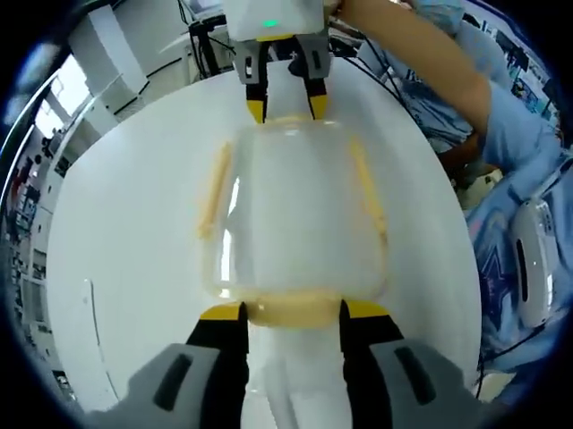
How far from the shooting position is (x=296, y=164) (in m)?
0.20

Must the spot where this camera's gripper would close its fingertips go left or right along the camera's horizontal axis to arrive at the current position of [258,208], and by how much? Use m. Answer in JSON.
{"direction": "left", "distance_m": 0.030}

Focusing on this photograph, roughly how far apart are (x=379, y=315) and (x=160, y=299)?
209 millimetres

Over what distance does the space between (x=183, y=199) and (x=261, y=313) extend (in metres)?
0.17

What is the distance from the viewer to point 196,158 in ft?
0.73

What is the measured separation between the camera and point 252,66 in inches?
5.94

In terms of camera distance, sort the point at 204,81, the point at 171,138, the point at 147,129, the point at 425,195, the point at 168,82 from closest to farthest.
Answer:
1. the point at 425,195
2. the point at 171,138
3. the point at 147,129
4. the point at 204,81
5. the point at 168,82

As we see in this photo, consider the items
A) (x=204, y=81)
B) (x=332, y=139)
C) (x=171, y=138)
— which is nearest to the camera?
(x=332, y=139)

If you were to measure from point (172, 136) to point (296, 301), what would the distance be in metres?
0.31

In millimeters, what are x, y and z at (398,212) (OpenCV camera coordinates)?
(110, -1, 171)

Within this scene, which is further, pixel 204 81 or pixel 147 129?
pixel 204 81

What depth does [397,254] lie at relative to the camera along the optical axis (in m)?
0.16

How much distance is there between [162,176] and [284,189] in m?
0.18

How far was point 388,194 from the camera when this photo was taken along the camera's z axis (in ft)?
0.59

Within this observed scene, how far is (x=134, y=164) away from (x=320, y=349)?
1.258 feet

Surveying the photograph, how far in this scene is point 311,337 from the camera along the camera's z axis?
0.448ft

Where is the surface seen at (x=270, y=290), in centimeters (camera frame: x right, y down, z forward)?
(-1.8, 6.8, 15.5)

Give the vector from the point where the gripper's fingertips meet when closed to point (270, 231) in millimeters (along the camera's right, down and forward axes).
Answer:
(-17, -34, 52)

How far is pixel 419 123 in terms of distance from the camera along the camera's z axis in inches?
19.17

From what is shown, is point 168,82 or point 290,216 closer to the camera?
point 290,216

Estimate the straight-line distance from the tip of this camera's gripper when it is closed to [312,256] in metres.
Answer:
0.05

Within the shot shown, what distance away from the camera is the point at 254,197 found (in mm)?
190

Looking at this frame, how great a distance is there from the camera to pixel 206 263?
0.554ft

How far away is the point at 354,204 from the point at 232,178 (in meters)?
0.13

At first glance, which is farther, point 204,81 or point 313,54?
point 204,81

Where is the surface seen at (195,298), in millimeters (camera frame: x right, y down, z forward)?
(-95, 84, 156)

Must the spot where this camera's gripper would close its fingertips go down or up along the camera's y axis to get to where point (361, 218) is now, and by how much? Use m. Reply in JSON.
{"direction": "up", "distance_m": 0.046}
